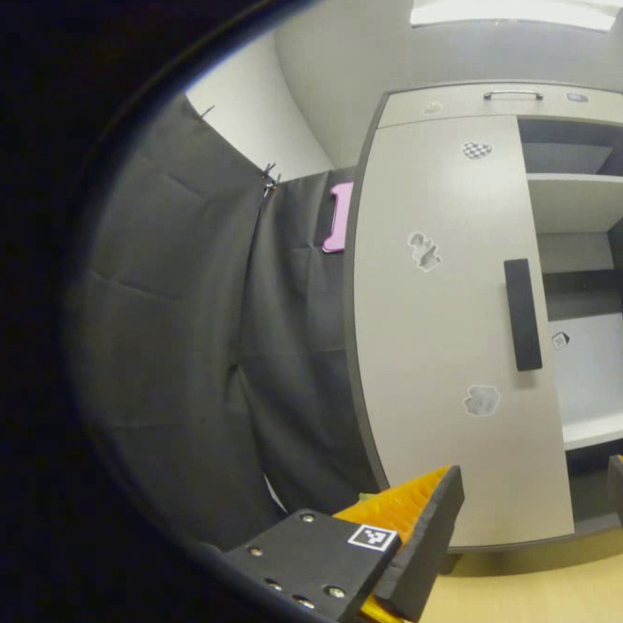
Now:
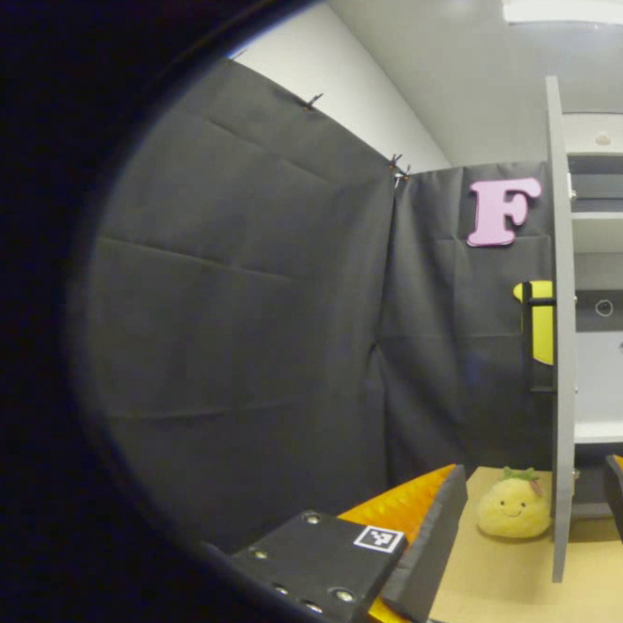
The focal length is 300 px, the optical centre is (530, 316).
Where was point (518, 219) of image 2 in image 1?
hidden
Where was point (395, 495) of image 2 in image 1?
on the gripper
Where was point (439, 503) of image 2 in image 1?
on the gripper
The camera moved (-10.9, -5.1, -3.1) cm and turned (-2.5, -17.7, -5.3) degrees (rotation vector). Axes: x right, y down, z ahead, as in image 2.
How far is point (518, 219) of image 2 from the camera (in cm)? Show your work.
Same point in image 1: hidden, so can't triangulate
Depth ≈ 110.7 cm
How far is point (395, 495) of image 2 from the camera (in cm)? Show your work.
Same point in image 1: it moves with the camera, so can't triangulate
Depth ≈ 8.6 cm
